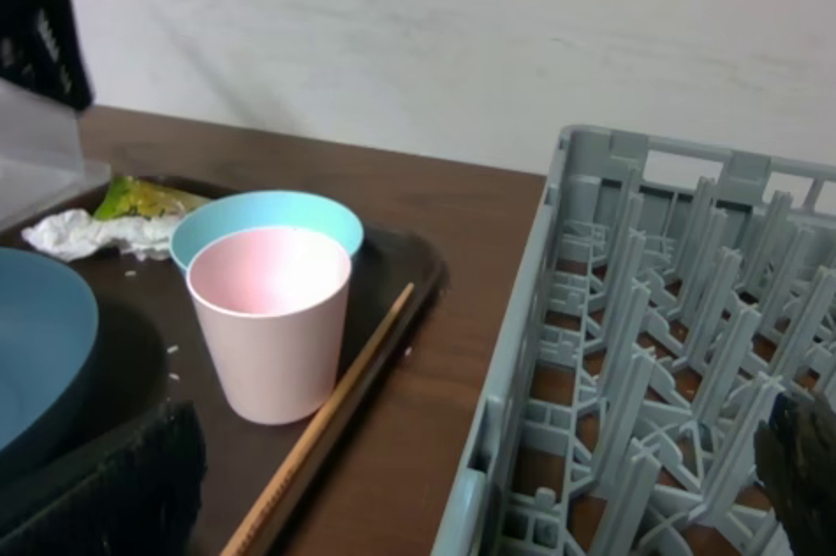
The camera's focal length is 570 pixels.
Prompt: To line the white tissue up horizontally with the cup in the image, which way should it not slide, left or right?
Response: Left

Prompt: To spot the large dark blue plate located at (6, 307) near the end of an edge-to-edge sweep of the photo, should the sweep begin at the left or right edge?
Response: Right

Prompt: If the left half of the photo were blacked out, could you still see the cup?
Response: No

